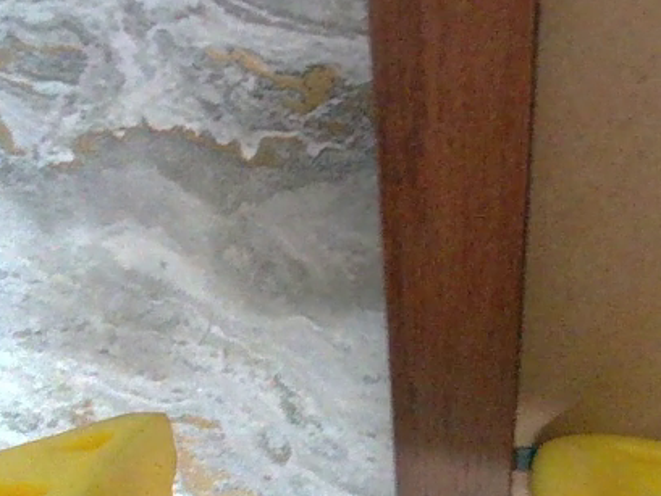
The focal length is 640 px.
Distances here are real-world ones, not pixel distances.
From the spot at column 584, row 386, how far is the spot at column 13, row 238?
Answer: Approx. 8.7cm
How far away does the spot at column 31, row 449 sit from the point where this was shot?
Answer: Approx. 8.0cm
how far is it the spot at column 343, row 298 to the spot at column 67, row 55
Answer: Approx. 4.9cm
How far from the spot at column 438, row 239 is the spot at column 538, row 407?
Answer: Approx. 3.3cm
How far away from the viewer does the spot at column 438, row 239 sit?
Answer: Approx. 7.8cm
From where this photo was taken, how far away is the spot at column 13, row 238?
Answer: Approx. 9.8cm
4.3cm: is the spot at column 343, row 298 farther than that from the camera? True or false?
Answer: True
